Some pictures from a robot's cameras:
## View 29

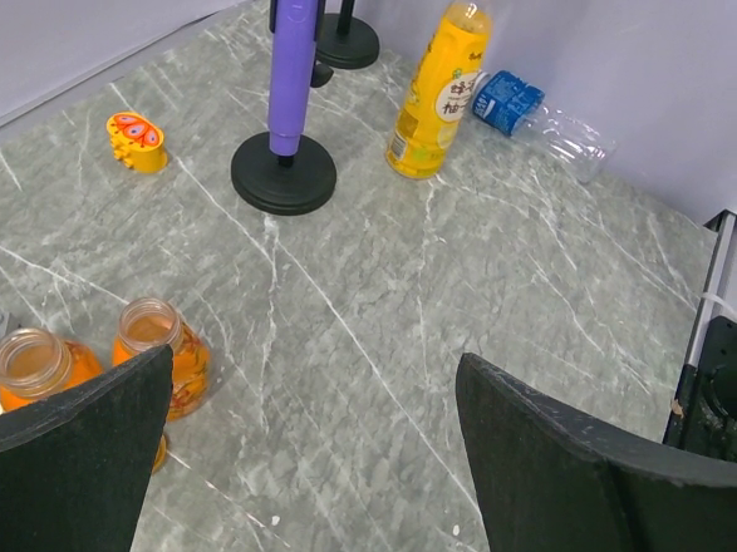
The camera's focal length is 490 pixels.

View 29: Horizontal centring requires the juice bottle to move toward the right.
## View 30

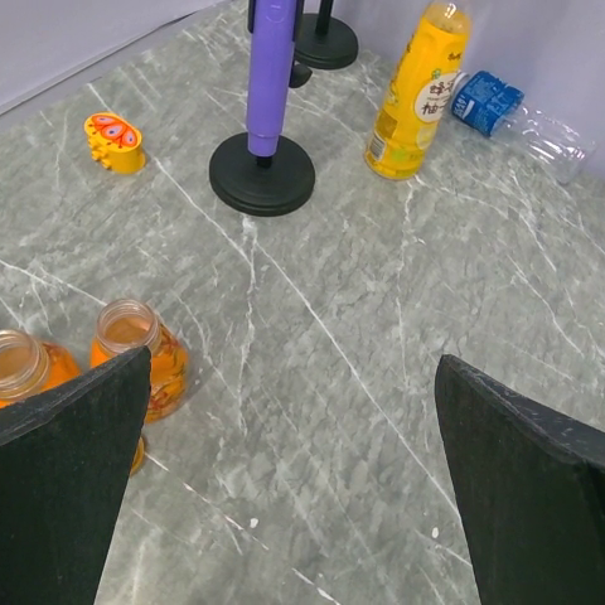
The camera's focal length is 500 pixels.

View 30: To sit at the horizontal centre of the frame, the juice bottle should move right.
